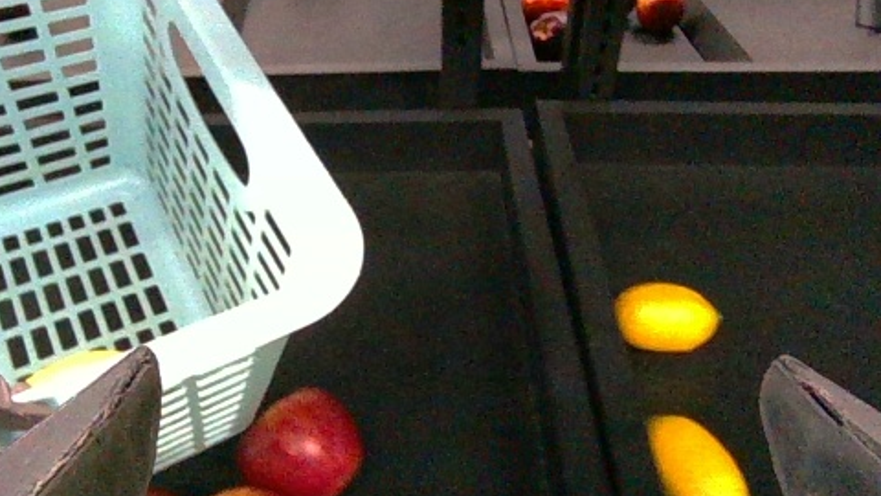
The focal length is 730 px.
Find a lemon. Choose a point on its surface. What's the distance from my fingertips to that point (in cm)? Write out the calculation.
Where the fingertips would meet: at (458, 379), depth: about 10.0 cm
Lemon: at (663, 316), depth: about 61.0 cm
Forward = object depth - fingertip depth = 61.0 - 10.0 = 51.0 cm
Right of the fingertips: about 21.2 cm
Down from the fingertips: about 6.3 cm
Total distance = sqrt(forward^2 + right^2 + down^2) = sqrt(51.0^2 + 21.2^2 + 6.3^2) = 55.6 cm
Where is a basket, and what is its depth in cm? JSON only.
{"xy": [30, 201], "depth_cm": 48.6}
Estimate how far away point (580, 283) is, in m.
0.603
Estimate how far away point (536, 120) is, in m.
0.813
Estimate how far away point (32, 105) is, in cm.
45.7
